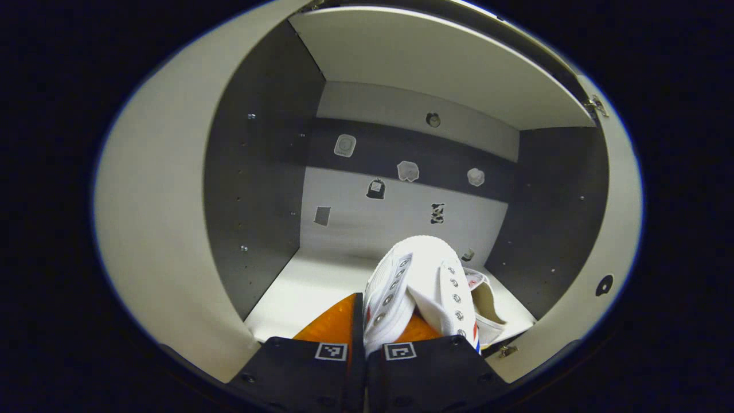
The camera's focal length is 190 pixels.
Looking at the spot at pixel (398, 314) and the spot at pixel (363, 140), the camera sits closer to the spot at pixel (398, 314).
The z-distance from the camera to the spot at pixel (360, 106) is 27.0 cm.
The real-world distance between the spot at pixel (398, 314) and the spot at pixel (363, 140) is approximately 29.0 cm.
The distance between the lens and the spot at pixel (308, 206) is 33.5 cm.
The camera's distance to the spot at pixel (454, 320) comes out to 7.6 cm.
